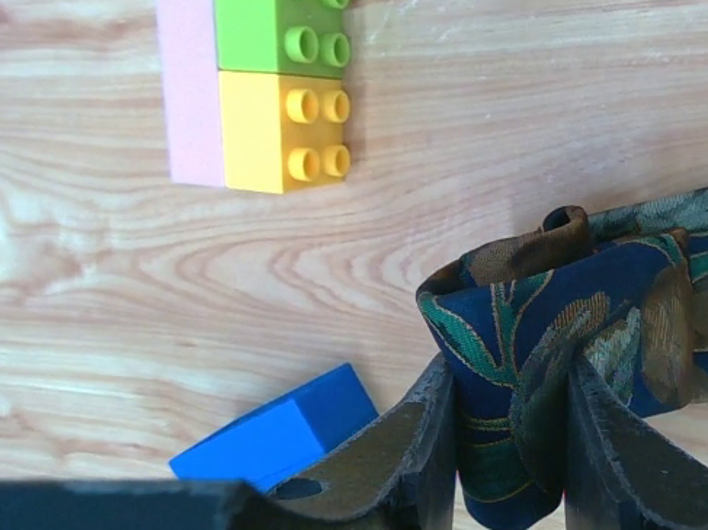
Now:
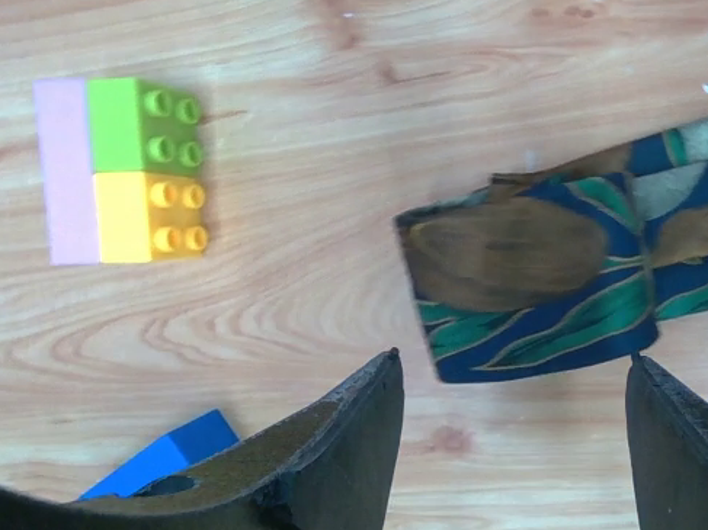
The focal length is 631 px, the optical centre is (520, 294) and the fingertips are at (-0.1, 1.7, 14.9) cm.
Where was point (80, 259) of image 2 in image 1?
[203, 180]
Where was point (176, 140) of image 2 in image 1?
[320, 31]
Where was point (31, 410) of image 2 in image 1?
[157, 327]
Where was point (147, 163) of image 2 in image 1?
[284, 62]
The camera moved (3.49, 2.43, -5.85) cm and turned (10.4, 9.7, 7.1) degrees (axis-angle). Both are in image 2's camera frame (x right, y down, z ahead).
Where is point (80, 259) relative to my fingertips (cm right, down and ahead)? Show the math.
Same point in image 1: (203, 180)
Lens distortion: small
Without the rotation = (203, 180) rotated by (-10.4, -9.7, -7.1) degrees = (54, 340)
Parallax in y = 340 - 259 = 81 px
Pixels from centre = 340 - 294 = 46 px
Depth = (focal length * move down - pixels from centre * move ahead) / parallax = (631 * 2.43 - 46 * (-5.85)) / 81 = (1533.33 - (-269.1)) / 81 = 1802.43 / 81 = 22.3 cm
Right of the camera ≈ -15.8 cm
Down from the camera ≈ -1.3 cm
Offset = (right, down, depth) - fingertips = (-15.8, -1.3, 22.3) - (-0.1, 1.7, 14.9) = (-15.7, -3.0, 7.4) cm
Would closing now pinch that exact spot? no
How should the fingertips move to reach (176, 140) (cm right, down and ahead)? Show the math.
Same point in image 1: (320, 31)
Lens distortion: small
Without the rotation = (320, 31) rotated by (-10.4, -9.7, -7.1) degrees = (184, 176)
Parallax in y = 176 - 140 = 36 px
Pixels from centre = 176 - 294 = -118 px
Depth = (focal length * move down - pixels from centre * move ahead) / parallax = (631 * 2.43 - (-118) * (-5.85)) / 36 = (1533.33 - 690.3) / 36 = 843.03 / 36 = 23.4 cm
Right of the camera ≈ -12.9 cm
Down from the camera ≈ -5.8 cm
Offset = (right, down, depth) - fingertips = (-12.9, -5.8, 23.4) - (-0.1, 1.7, 14.9) = (-12.8, -7.5, 8.5) cm
Would closing now pinch that exact spot? no
